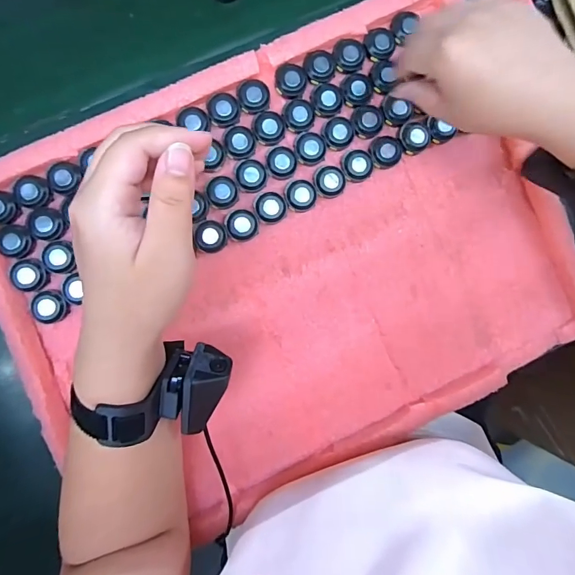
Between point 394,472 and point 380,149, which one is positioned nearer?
point 394,472

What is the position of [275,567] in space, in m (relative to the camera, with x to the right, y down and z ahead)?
(-0.008, 0.176, 0.268)

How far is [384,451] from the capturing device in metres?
0.339

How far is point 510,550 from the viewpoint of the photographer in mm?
238

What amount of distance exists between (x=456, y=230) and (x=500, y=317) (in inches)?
3.82

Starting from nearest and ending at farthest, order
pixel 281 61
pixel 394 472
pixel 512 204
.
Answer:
pixel 394 472
pixel 281 61
pixel 512 204

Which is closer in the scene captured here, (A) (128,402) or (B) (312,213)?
(A) (128,402)

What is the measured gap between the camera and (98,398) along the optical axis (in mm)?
240

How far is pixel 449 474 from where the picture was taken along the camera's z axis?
0.291m

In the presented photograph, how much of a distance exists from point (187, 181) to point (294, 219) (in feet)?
0.639

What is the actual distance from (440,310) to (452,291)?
0.075ft

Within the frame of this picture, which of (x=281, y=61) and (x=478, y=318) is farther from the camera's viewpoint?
(x=478, y=318)

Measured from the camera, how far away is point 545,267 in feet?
1.338

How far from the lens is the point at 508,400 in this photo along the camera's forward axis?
33.83 inches

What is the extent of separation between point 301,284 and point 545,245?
9.65 inches

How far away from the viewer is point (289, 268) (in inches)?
15.07

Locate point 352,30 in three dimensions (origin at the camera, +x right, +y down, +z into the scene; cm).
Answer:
(6.1, -24.1, 36.7)

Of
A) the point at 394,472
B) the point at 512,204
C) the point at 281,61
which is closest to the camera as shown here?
the point at 394,472

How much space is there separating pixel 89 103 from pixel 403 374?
398 mm

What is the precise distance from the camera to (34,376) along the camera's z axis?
1.134ft

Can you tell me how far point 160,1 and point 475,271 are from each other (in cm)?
41.4

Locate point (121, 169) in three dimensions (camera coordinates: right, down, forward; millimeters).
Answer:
(-80, -57, 192)

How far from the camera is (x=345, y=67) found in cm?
37.1
